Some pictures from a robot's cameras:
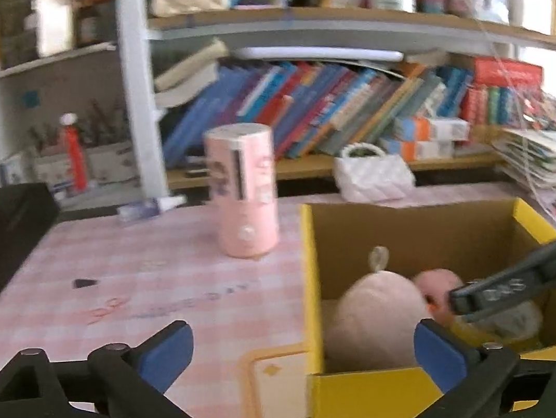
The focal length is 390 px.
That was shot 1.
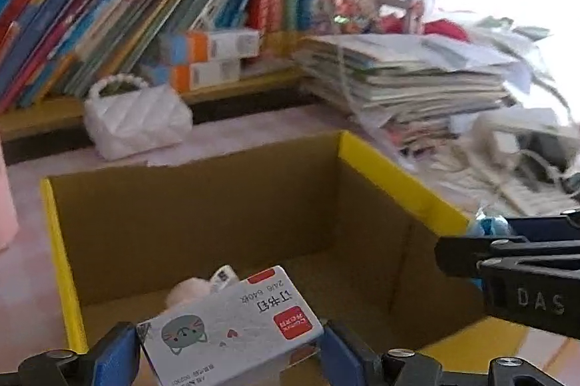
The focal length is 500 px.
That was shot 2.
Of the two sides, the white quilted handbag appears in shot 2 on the left.
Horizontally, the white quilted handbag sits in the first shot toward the right.
